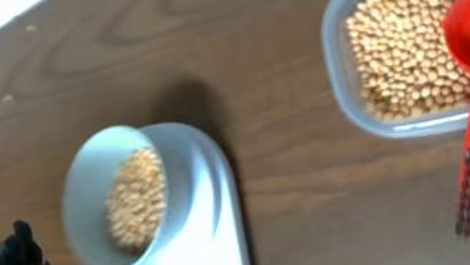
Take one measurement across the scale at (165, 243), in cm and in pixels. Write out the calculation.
Real span ≈ 13.6 cm
Endpoints: (84, 260), (241, 228)
Span in the image = √((241 − 84)² + (260 − 228)²) = 160 px
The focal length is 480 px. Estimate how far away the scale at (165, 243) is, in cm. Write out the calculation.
Depth = focal length × real span ÷ span in the image = 480 × 13.6 ÷ 160 = 40.8 cm
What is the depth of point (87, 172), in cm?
43.6
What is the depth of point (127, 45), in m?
0.548
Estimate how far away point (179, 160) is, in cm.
41.7
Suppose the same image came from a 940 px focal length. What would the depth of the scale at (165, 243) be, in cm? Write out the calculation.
Depth = focal length × real span ÷ span in the image = 940 × 13.6 ÷ 160 = 79.9 cm
